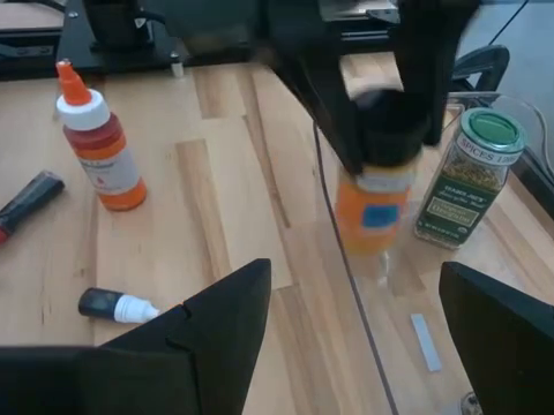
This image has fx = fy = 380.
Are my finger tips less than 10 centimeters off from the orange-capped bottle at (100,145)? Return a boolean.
false

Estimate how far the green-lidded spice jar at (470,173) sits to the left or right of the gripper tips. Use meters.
0.084 meters right

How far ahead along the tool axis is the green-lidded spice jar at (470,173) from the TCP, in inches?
about 5.7 inches

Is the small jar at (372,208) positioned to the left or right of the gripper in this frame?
right

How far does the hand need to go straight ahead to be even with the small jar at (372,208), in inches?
about 4.1 inches

